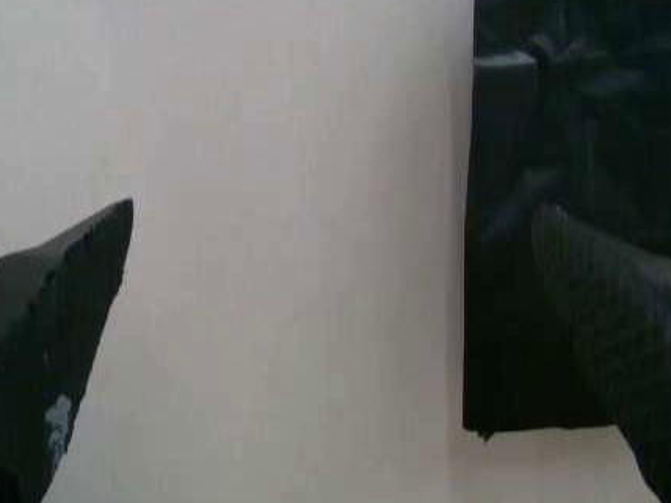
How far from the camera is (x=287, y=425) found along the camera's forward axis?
0.556 meters

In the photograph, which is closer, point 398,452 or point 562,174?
point 562,174

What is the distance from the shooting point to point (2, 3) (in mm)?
416

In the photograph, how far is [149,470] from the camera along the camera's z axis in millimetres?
564

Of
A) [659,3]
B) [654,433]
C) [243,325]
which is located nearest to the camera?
[654,433]

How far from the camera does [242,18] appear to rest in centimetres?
43.7

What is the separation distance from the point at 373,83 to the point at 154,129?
0.206 m

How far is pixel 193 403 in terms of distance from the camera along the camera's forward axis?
542 millimetres

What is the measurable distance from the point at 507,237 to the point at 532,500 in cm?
28.8

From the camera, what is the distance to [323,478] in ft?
1.900

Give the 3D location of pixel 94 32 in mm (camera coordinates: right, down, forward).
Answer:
(-216, -148, 430)

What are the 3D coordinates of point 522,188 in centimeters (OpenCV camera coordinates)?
(15.0, -3.8, 42.2)

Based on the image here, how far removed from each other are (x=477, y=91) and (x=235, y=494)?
41.8 cm

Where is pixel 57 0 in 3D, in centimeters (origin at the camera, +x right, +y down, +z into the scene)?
(-24.7, -16.7, 42.0)

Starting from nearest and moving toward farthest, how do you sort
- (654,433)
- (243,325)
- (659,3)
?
(654,433)
(659,3)
(243,325)

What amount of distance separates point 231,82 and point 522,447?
0.427 meters

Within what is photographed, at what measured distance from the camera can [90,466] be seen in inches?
21.95

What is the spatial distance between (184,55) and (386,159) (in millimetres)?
199

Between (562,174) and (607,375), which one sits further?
(562,174)

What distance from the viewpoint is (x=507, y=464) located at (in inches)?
23.07

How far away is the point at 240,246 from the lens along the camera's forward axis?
49.5 cm

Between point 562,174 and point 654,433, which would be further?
point 562,174

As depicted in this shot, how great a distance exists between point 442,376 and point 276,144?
0.253m
